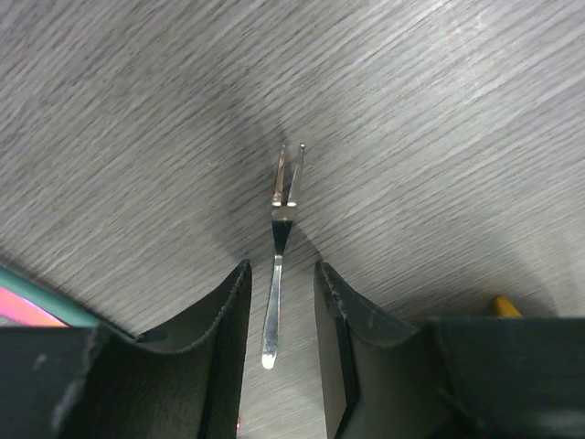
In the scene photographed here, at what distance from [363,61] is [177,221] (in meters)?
0.086

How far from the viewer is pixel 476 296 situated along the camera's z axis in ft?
0.547

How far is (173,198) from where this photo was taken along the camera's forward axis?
13.1cm

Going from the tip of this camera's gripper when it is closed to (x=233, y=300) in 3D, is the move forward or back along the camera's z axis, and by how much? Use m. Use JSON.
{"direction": "back", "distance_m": 0.050}

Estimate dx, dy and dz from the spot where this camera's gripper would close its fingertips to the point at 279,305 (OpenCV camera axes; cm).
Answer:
(-0.3, 2.0, 1.4)

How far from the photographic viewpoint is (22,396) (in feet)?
0.097

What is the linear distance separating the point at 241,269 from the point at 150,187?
0.145 feet

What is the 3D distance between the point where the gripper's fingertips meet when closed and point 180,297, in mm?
50

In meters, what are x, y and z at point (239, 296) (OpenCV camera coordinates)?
(-0.016, 0.022, 0.105)

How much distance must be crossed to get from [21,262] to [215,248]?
3.13 inches

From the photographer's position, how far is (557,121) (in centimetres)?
12.1

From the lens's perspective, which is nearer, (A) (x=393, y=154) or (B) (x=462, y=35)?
(B) (x=462, y=35)

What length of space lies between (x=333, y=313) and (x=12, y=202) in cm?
12.3

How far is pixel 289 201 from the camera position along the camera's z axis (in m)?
0.134

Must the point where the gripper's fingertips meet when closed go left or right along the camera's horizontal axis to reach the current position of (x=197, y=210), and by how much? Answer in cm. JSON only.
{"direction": "left", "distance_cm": 3.2}

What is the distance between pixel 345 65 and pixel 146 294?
123mm

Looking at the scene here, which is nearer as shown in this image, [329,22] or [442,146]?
[329,22]

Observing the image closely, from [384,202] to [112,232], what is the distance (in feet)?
0.345

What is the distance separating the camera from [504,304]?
162mm

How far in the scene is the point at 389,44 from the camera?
0.347 ft

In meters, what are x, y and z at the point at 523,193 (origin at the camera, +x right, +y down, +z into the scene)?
(0.088, -0.011, 0.137)

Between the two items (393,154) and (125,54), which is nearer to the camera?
(125,54)

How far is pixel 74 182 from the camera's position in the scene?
126mm

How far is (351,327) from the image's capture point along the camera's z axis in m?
0.078

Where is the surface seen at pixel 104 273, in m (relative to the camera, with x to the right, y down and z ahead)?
(-0.079, 0.022, 0.150)
